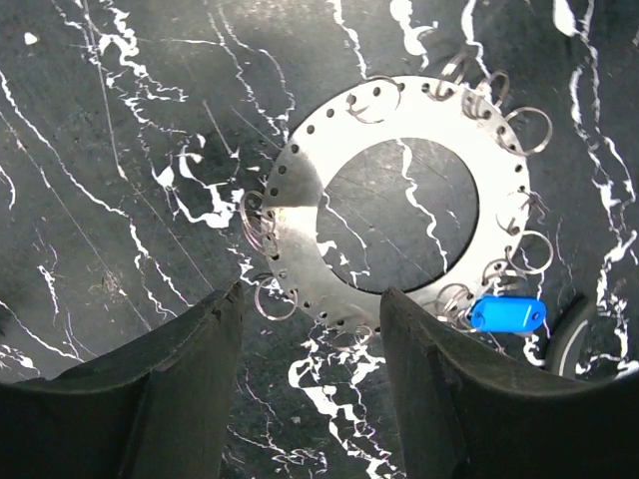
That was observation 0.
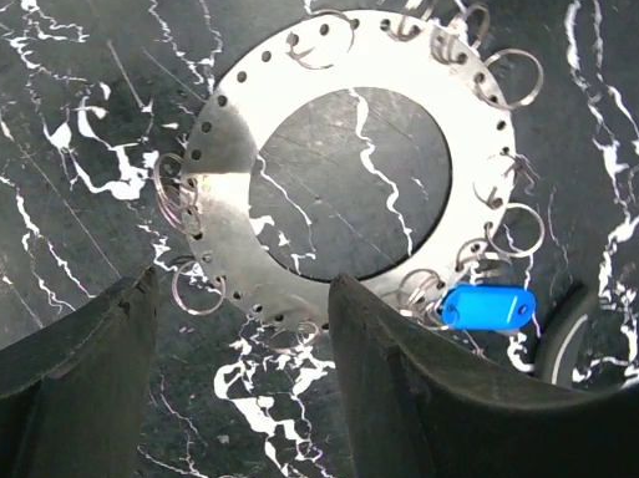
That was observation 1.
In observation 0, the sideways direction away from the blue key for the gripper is left.
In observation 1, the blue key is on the right.
